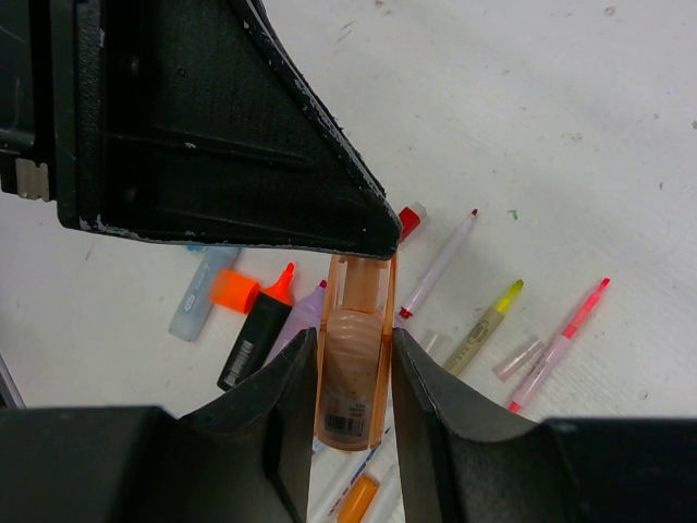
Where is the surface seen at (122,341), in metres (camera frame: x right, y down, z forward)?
(-0.190, 0.059, 0.344)

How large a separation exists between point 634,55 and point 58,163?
0.349 m

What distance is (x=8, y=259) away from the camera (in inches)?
16.05

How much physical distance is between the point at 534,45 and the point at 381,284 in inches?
10.80

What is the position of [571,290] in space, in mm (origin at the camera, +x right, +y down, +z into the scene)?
(132, 14, 263)

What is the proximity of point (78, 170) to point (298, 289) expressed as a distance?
22.2cm

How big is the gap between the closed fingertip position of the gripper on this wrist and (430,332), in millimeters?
141

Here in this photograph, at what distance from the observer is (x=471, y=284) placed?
28.0cm

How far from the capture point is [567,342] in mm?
248

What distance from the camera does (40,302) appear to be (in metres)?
0.381

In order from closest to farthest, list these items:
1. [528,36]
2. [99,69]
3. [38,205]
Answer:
[99,69] → [528,36] → [38,205]

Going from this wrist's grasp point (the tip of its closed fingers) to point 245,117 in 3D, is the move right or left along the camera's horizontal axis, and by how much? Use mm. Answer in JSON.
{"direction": "left", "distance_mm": 26}

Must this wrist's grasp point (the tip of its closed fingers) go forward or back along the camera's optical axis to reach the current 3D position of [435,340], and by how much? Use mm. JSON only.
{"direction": "forward", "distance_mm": 127}

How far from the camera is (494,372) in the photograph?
0.262 meters

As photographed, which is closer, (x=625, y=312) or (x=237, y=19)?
(x=237, y=19)

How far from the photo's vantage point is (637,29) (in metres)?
0.297

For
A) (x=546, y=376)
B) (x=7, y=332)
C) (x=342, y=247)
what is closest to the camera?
(x=342, y=247)

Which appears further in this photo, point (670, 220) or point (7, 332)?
point (7, 332)

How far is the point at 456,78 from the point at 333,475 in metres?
0.296

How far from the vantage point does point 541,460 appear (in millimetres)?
32

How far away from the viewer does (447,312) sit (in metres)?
0.280

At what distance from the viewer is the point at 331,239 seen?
0.124 meters

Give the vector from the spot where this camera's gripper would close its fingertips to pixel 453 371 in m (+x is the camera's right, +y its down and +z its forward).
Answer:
(0.061, 0.045, 0.114)

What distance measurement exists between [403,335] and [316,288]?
180 millimetres

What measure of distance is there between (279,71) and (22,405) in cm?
39.8

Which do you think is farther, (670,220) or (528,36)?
(528,36)

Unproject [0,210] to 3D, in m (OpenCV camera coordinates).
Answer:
(-0.363, -0.058, 0.430)
